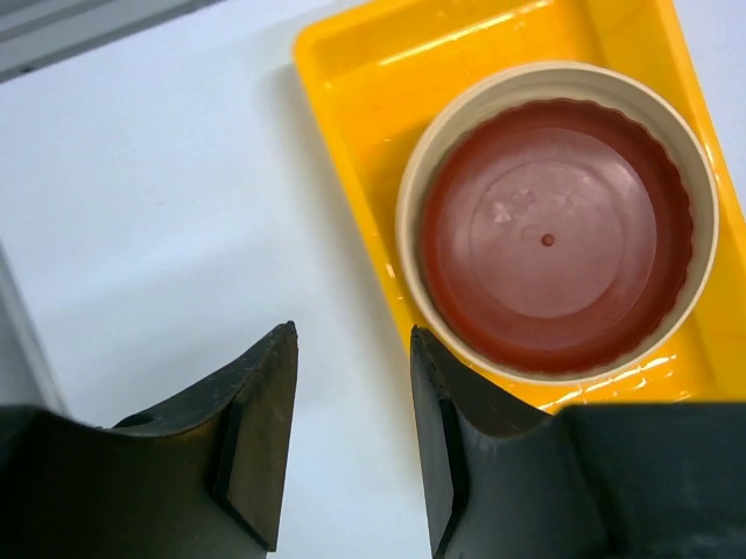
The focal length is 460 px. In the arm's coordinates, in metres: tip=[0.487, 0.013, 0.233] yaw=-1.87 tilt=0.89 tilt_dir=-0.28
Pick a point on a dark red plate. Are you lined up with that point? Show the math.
Dark red plate: at (555, 241)
Spot straight below the gripper: (373, 308)
Error right in the picture ≈ 0.120 m
Error up in the picture ≈ 0.046 m
Picture right, in the arm's axes = (cos(yaw), sin(yaw)) = (cos(-1.87), sin(-1.87)) = (-0.295, -0.956)
Picture up, in the arm's axes = (-sin(yaw), cos(yaw)) = (0.956, -0.295)
Move = error right × picture right + error up × picture up = 0.120 × (-0.295, -0.956) + 0.046 × (0.956, -0.295) = (0.009, -0.128) m
Goal = tip + move = (0.487, 0.013) + (0.009, -0.128) = (0.496, -0.115) m
Length of the move = √(0.009² + (-0.128)²) = 0.128 m
Lined up (within 0.02 m)? 0.128 ≥ 0.02, so no
